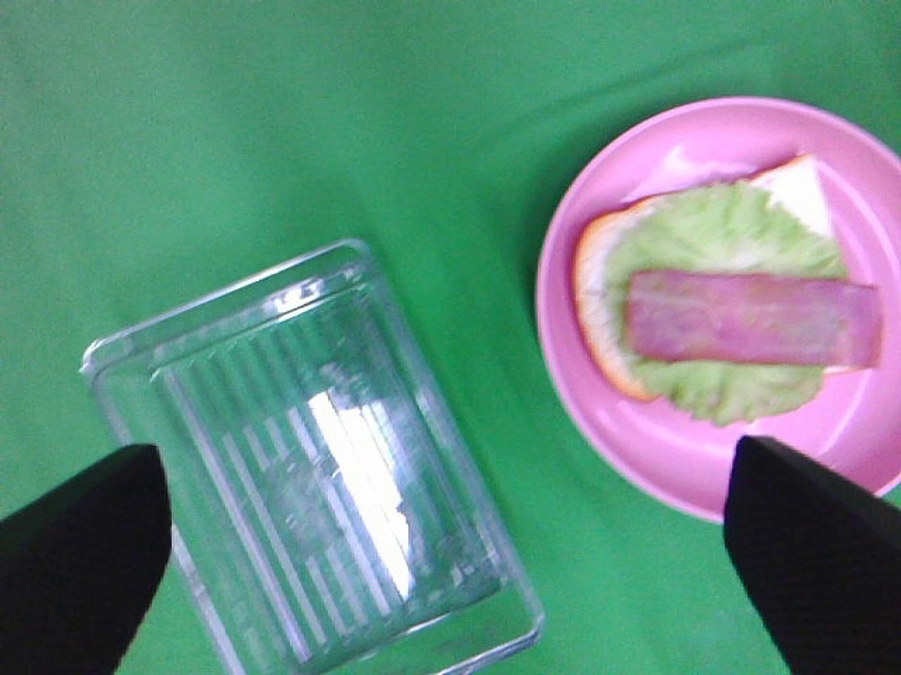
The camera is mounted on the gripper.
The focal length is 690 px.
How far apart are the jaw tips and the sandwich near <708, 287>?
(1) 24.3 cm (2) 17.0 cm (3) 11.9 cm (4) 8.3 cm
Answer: 1
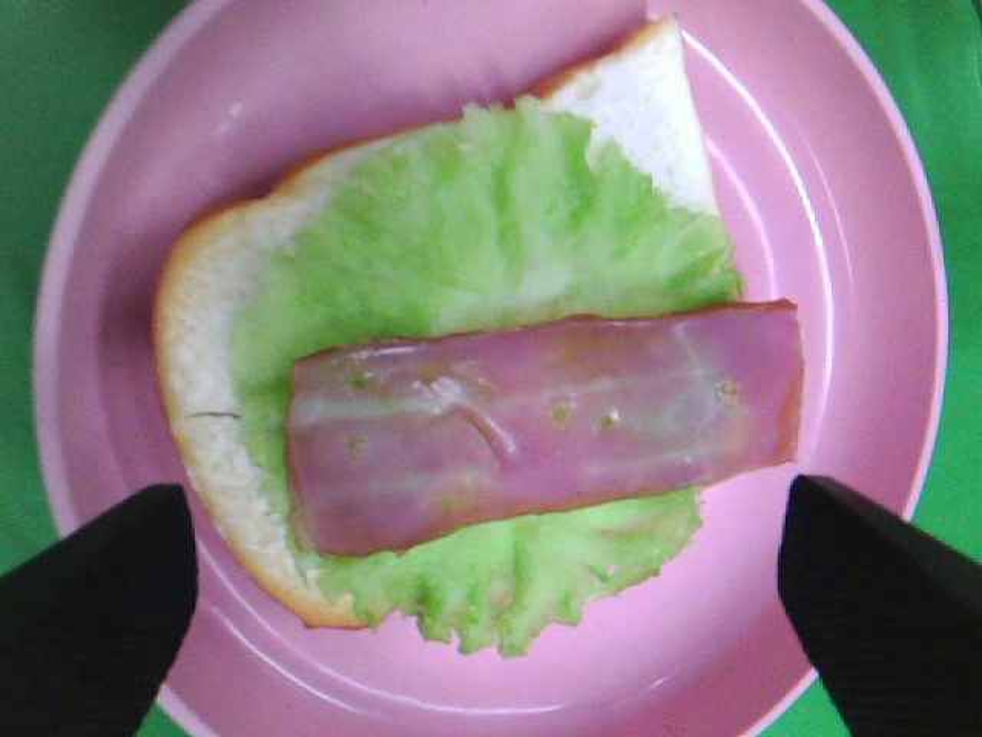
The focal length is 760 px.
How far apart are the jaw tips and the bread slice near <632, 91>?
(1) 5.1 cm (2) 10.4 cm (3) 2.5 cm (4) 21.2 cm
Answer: 2
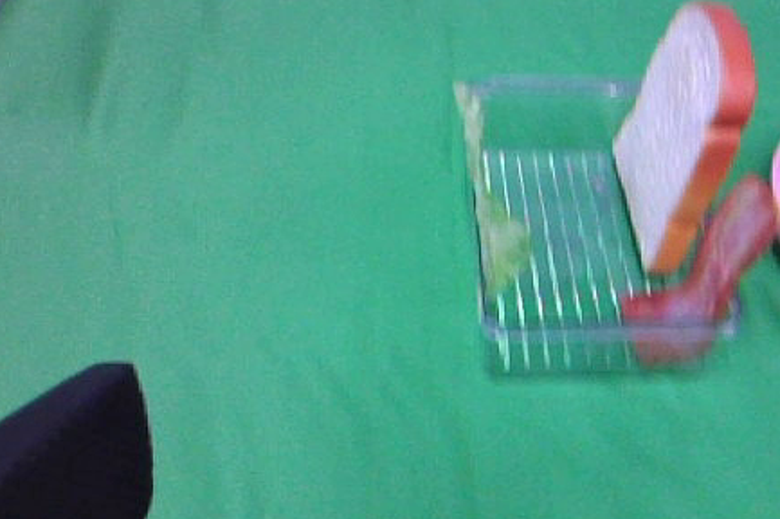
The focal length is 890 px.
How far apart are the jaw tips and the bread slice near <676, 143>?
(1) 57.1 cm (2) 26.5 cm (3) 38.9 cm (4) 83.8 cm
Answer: 3
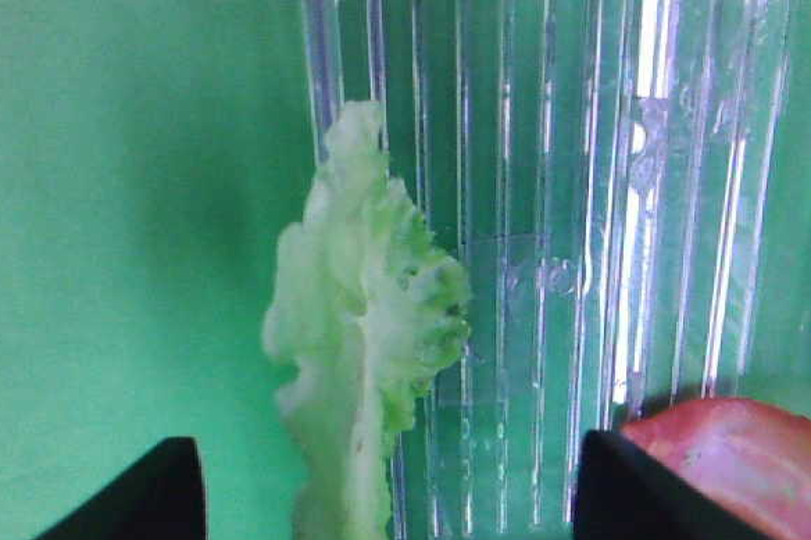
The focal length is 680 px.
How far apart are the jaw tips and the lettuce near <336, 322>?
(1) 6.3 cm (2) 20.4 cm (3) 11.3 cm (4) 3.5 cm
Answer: 4
